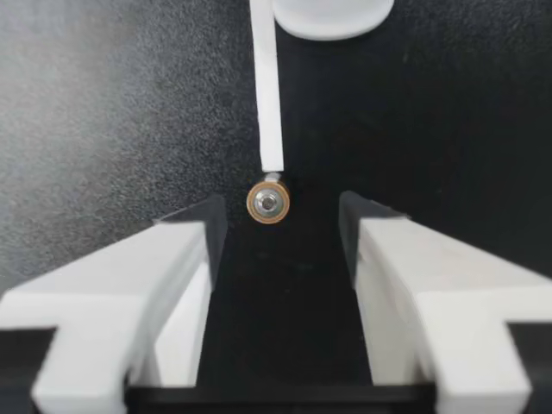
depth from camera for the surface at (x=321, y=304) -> Roughly 22.7 cm.
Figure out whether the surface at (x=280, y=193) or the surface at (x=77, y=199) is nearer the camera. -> Looks like the surface at (x=280, y=193).
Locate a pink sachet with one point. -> I can't find the pink sachet in this picture.
